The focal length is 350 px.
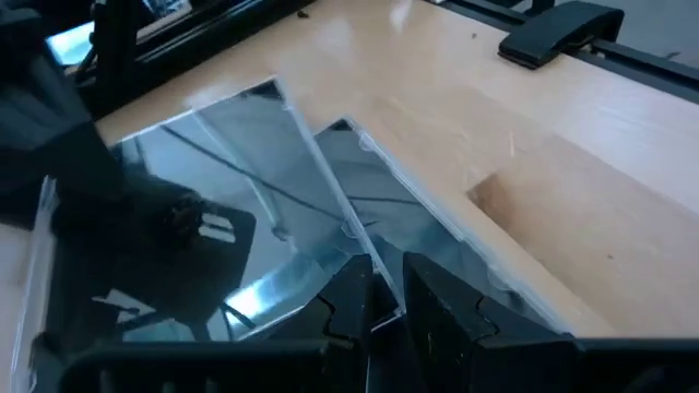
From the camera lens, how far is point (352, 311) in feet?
0.225

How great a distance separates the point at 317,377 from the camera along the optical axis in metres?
0.036

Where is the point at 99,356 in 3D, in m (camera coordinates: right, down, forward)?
(-0.026, 0.016, 0.036)

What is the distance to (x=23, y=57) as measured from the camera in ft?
0.451

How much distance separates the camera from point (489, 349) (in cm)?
5.4

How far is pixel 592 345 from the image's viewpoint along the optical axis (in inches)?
1.39

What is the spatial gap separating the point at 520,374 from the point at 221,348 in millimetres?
37

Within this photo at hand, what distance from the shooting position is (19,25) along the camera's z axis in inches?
5.29

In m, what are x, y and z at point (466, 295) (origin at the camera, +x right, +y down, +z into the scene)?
(0.024, 0.020, 0.075)

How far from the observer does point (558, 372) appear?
0.038 meters

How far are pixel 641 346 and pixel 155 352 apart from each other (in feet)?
0.161

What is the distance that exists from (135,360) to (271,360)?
1.4cm

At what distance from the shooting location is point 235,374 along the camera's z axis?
0.118 feet

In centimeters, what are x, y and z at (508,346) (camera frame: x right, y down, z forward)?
(2.2, 2.1, 4.9)

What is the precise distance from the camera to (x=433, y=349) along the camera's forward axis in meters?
0.080

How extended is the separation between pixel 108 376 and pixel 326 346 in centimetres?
2.3

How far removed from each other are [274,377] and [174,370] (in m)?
0.010
